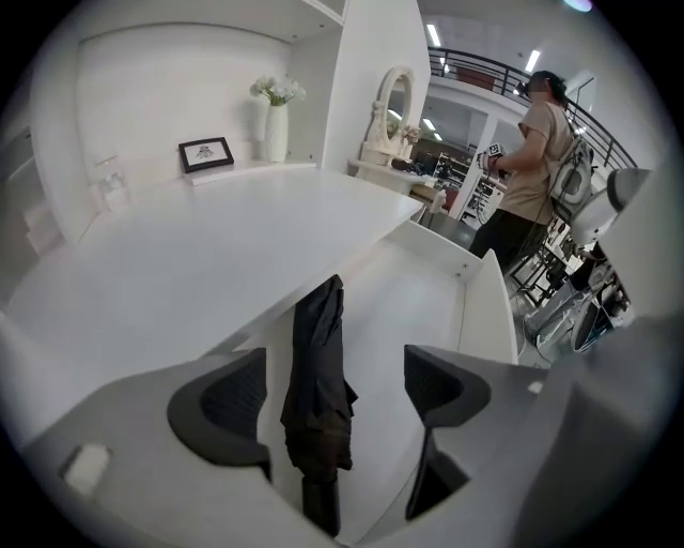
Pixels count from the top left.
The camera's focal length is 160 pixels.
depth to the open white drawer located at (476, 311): 244 millimeters
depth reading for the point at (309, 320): 176 millimeters
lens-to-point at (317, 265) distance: 137 millimeters
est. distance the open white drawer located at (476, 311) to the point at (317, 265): 312 millimeters
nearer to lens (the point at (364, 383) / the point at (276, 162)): the point at (364, 383)
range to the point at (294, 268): 131 millimeters
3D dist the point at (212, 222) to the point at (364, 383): 281 millimeters
